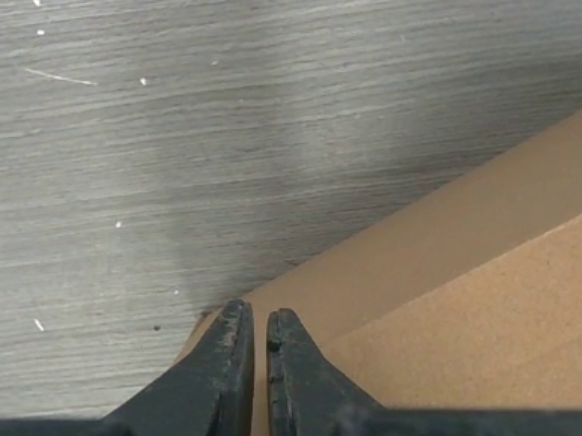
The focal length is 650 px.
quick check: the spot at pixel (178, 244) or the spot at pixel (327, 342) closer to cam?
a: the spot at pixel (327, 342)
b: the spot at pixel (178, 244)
a

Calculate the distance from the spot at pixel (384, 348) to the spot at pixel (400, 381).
0.8 centimetres.

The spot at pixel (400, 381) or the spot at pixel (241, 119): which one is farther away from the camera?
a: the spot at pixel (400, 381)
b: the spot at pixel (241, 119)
b

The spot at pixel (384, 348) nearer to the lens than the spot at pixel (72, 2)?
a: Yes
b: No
a

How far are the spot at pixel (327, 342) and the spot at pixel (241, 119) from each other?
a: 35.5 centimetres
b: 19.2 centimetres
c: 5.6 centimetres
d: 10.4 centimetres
b

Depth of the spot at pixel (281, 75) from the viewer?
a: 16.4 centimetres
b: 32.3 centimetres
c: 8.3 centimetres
b

